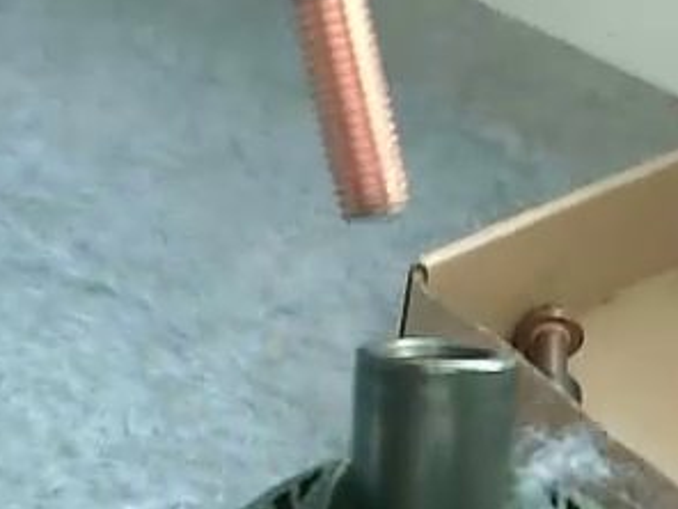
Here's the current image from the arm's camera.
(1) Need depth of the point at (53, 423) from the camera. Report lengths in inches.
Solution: 11.4 in
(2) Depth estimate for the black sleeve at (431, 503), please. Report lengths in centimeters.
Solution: 11.0 cm
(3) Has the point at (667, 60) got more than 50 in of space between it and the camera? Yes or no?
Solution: no
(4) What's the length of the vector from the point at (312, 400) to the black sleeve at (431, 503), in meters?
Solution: 0.195 m
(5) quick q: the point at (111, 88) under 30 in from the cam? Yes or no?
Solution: yes
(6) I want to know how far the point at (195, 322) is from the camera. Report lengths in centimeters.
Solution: 32.9 cm
